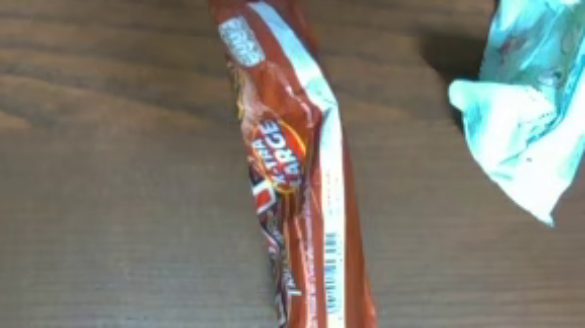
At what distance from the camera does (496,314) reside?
0.288 metres

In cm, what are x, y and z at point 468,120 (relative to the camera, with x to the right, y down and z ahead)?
(7.0, -1.7, 26.1)

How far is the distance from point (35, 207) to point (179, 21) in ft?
0.324

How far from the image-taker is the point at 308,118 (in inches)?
10.05

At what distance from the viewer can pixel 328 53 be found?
288 mm

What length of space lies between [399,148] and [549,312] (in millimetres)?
99

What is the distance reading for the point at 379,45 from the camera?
0.951 feet

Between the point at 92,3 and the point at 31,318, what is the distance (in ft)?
0.441

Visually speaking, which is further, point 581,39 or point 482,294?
point 482,294

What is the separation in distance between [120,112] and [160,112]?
0.055 feet

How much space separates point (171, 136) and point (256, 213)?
1.91 inches

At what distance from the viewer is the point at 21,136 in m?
0.274

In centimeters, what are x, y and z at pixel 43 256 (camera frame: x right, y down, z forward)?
(-10.3, 3.8, 27.2)

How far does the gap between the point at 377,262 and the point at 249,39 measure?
0.110m

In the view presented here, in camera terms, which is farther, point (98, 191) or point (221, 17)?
point (98, 191)

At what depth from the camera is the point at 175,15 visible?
0.283 metres

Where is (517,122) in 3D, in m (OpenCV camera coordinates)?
(0.087, -0.016, 0.255)

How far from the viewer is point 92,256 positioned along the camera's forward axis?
0.274 metres

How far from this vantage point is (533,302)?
290 millimetres

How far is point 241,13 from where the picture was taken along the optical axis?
0.827 ft

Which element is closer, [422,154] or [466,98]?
[466,98]
